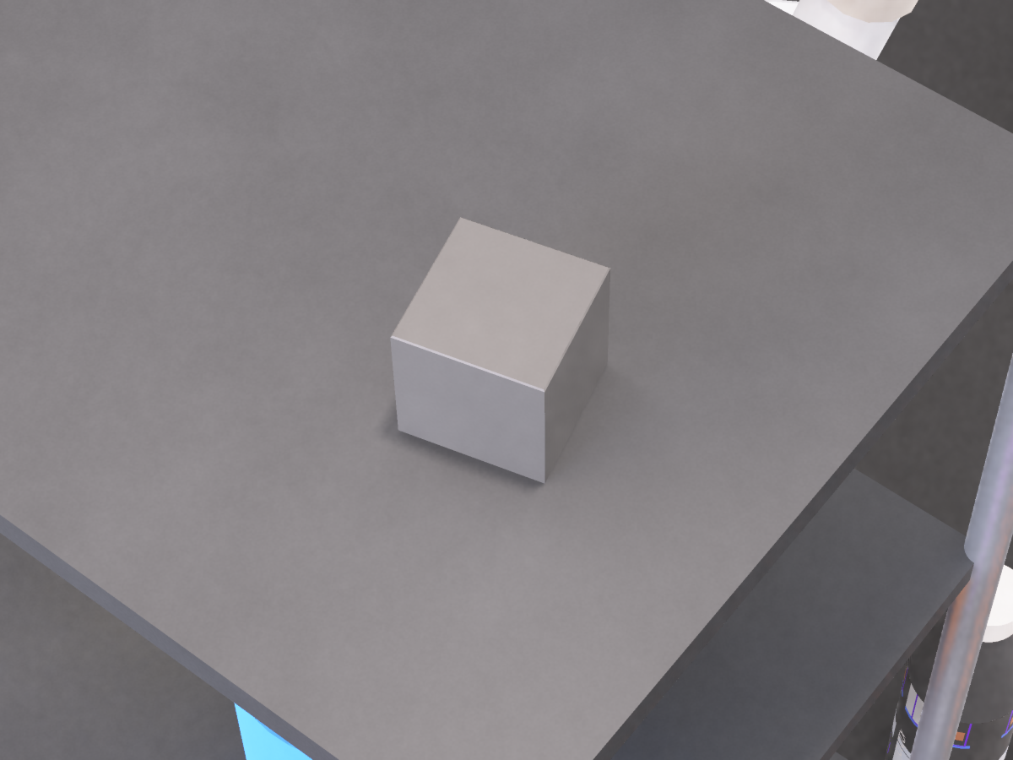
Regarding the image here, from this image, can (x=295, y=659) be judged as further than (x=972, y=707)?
No

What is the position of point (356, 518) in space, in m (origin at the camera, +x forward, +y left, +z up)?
(0.576, 0.034, -0.031)

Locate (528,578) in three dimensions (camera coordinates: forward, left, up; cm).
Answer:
(56.6, -0.5, -4.4)

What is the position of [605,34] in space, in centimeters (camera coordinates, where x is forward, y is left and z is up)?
(66.1, -2.6, 9.0)

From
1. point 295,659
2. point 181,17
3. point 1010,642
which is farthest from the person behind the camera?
point 1010,642

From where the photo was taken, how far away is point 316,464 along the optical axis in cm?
58.4

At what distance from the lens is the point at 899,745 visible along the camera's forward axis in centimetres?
110.0

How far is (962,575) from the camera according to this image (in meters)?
0.771

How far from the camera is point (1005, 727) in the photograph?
106.2 centimetres

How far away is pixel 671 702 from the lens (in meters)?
0.748

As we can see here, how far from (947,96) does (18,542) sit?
0.883 m

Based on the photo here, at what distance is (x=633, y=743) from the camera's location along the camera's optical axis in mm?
740

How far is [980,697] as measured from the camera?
1.033 meters

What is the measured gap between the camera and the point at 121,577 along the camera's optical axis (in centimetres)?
56.7

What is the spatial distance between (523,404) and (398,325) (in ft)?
0.108

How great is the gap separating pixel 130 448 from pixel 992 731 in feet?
1.861

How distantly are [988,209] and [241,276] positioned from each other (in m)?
0.184

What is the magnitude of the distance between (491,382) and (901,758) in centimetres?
59.8

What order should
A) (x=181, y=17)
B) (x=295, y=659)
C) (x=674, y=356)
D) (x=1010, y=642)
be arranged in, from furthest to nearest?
(x=1010, y=642), (x=181, y=17), (x=674, y=356), (x=295, y=659)

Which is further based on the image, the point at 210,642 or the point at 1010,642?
the point at 1010,642

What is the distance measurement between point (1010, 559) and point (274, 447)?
2.245 ft

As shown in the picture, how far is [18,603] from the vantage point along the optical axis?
770 mm
